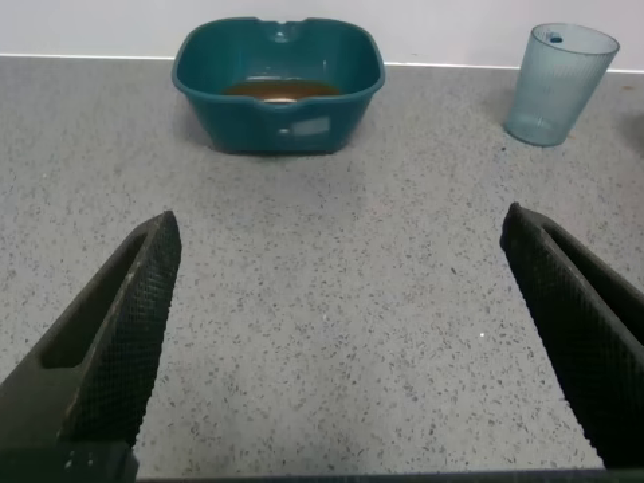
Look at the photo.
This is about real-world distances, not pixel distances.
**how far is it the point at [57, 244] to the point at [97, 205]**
distance from the point at [57, 244] to the point at [97, 205] is roughly 5.3cm

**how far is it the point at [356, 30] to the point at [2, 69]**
distance from the point at [356, 30] to the point at [2, 69] is roughly 49.2cm

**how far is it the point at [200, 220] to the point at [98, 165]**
distance from the point at [200, 220] to the point at [98, 165] is roughly 14.4cm

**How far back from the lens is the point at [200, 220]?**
The range from the camera to the point at [200, 220] is 38.6cm.

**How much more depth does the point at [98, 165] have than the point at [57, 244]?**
How much farther the point at [98, 165] is than the point at [57, 244] from the camera: 8.1cm.

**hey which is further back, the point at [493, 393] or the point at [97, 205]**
Of the point at [493, 393] and the point at [97, 205], the one farther from the camera is the point at [97, 205].

